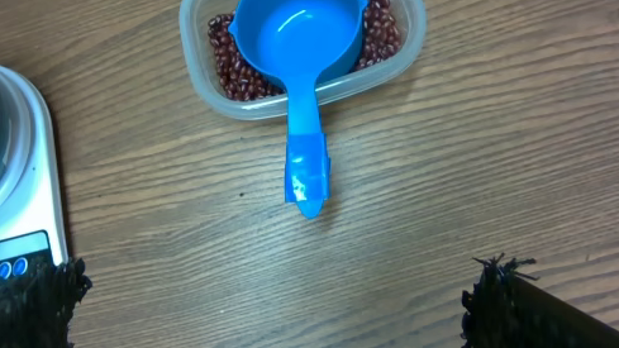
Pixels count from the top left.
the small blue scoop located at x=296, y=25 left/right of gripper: right
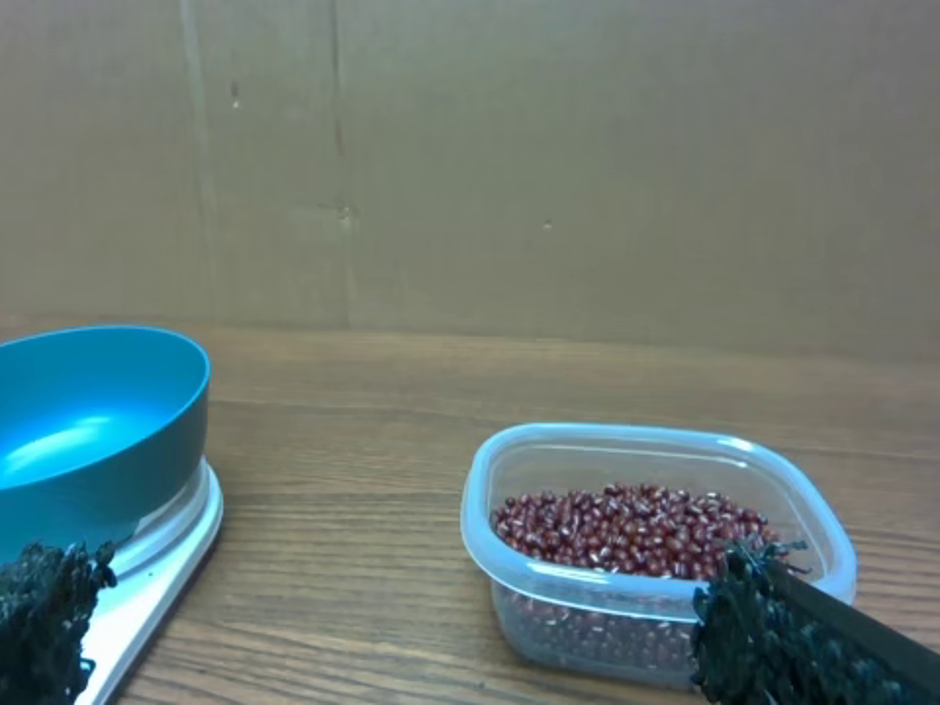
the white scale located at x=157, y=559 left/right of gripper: left
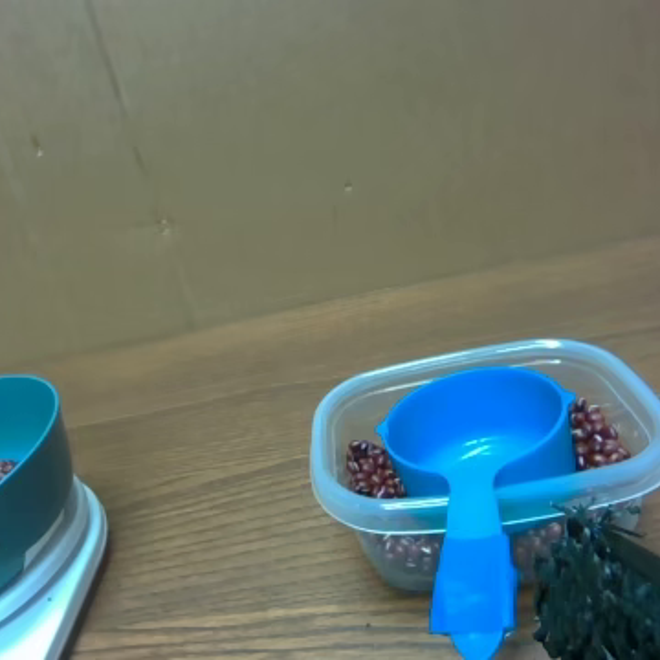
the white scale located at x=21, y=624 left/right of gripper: left
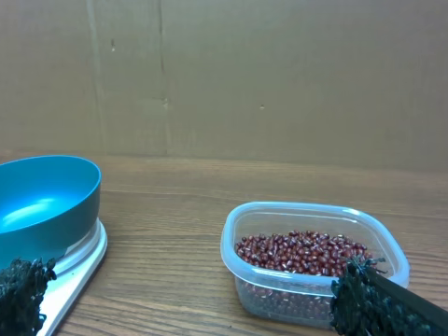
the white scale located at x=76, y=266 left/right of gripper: left
